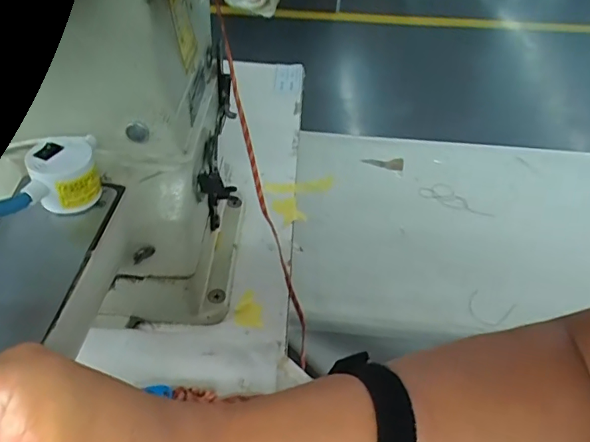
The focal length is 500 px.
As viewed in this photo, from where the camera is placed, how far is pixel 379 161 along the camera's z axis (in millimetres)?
912

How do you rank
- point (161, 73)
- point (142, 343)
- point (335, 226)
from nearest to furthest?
1. point (161, 73)
2. point (142, 343)
3. point (335, 226)

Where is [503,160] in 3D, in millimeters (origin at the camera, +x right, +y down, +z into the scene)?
(381, -110, 909)

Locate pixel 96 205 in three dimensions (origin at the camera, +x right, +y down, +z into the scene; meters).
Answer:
(-0.121, -0.009, 0.302)

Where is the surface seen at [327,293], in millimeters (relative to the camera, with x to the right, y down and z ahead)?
(46, 101, 699)

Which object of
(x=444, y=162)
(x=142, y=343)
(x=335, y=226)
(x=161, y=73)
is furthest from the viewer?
(x=444, y=162)

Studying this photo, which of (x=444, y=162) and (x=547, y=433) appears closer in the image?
(x=547, y=433)

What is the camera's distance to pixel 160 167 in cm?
33.3

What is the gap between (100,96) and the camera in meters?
0.31

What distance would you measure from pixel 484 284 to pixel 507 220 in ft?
0.40

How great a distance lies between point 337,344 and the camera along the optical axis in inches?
27.93

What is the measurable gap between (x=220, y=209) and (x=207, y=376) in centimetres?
18.3

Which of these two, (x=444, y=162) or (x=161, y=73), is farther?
(x=444, y=162)

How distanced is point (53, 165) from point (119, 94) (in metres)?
0.06

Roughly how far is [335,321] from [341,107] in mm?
2336

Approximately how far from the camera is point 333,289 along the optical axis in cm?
70.2

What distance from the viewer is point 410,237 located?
2.651 feet

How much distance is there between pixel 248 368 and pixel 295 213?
0.668 ft

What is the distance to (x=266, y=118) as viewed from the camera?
26.07 inches

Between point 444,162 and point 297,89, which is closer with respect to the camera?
point 297,89

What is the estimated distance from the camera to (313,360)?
2.412 ft

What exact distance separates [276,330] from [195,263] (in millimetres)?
97

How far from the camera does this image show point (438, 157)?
0.90 metres
